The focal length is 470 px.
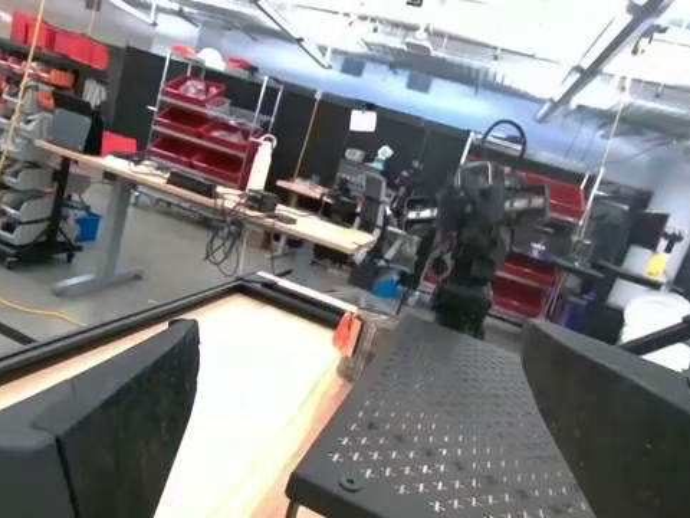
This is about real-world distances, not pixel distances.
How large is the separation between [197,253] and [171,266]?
49.7 centimetres

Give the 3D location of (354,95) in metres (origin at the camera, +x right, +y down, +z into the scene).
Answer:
(0.083, -1.571, 4.502)

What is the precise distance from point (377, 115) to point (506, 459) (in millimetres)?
4391

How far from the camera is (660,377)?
0.08 metres

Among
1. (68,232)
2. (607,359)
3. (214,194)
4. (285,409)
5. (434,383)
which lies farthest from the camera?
(68,232)

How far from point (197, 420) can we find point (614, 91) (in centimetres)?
458.5

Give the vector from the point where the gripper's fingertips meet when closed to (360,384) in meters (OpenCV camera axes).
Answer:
(0.004, 0.060, 0.189)

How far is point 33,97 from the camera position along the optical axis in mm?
2233

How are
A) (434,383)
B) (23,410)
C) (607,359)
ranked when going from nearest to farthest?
1. (23,410)
2. (607,359)
3. (434,383)

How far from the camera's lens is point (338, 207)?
10.076 feet

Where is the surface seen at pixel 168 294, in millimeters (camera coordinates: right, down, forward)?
(-1056, 211, 2736)

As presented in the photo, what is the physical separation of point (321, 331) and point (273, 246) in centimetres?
306.1

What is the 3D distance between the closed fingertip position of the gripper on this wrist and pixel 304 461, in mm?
120

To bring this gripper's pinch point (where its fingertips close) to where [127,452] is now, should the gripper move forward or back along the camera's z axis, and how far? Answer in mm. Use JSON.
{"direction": "back", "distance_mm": 38}

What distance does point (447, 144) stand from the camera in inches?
163.02

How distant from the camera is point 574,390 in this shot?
0.09 m

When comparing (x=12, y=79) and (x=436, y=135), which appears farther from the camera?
(x=436, y=135)

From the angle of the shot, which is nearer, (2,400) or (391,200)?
(2,400)

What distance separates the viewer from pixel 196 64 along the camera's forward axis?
4523mm

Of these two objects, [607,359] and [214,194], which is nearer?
[607,359]

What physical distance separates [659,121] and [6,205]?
475.5 cm

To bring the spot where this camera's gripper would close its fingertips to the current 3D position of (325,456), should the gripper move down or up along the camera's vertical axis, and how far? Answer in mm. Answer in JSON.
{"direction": "down", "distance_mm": 71}

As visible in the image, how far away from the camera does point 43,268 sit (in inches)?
98.03

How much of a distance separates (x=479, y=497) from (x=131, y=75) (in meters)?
5.22

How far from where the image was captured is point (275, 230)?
6.526 ft

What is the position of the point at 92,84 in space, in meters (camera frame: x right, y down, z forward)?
(-1.354, -0.936, 2.427)

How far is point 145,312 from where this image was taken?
57.8 cm
